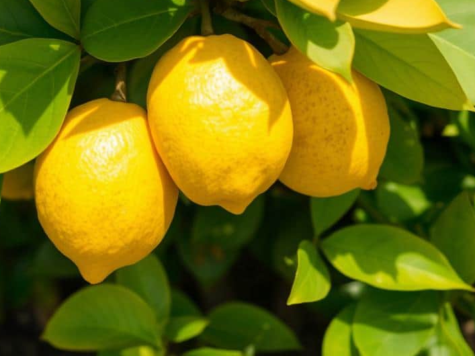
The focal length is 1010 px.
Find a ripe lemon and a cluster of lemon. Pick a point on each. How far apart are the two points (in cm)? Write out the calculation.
Ripe lemon: pixel (104, 188), depth ≈ 45.5 cm
Cluster of lemon: pixel (204, 148), depth ≈ 44.3 cm
Difference in the image plane ≈ 4.8 cm
Depth difference = 45.5 - 44.3 = 1.2 cm
Distance = √(difference in the image plane² + depth difference²) = √(4.8² + 1.2²) = 4.9 cm
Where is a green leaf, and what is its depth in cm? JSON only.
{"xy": [1, 108], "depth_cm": 47.4}
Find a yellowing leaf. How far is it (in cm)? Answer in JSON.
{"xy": [390, 7], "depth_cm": 43.5}
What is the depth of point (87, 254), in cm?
46.6
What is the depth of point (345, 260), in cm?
57.6
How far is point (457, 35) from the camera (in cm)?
49.3
